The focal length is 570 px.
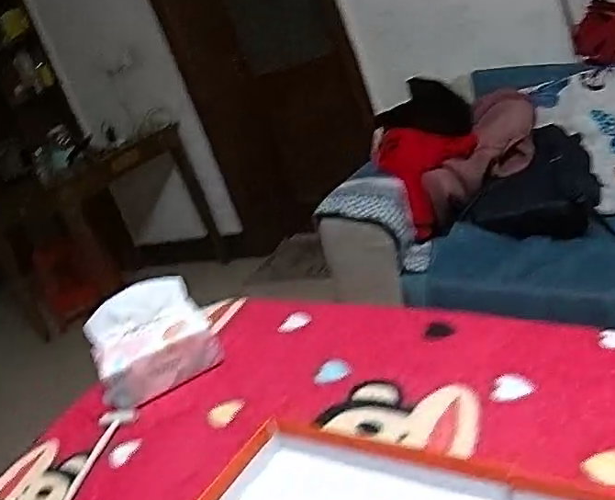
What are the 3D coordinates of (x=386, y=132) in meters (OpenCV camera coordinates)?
(0.226, -0.338, 1.578)

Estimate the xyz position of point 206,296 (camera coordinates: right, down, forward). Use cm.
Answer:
(-46.1, 21.0, 257.4)

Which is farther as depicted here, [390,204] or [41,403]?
[41,403]

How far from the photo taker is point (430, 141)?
1.488 meters

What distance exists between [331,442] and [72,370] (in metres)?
2.284

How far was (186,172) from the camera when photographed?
8.942 ft

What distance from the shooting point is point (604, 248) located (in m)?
1.225

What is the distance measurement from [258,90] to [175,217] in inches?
32.53

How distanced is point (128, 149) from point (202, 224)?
0.604 metres

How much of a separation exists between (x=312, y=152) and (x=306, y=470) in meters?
2.328

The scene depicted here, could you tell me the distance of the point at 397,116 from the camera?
1.582 metres

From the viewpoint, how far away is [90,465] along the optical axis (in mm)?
448

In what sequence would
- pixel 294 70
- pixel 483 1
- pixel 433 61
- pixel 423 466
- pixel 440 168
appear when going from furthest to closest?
pixel 294 70 > pixel 433 61 > pixel 483 1 > pixel 440 168 > pixel 423 466

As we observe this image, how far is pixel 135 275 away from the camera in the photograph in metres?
3.192

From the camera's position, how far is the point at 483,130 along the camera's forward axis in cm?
152.2

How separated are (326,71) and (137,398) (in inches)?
82.84

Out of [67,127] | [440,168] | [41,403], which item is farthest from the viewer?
[67,127]

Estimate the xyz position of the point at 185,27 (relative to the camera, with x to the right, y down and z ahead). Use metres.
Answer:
(-0.510, -1.043, 2.412)

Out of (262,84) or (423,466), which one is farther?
(262,84)

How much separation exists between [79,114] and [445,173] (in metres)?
2.254

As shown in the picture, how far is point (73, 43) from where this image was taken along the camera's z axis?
8.809 ft

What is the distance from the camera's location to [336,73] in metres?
2.368

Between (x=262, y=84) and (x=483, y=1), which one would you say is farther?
(x=262, y=84)
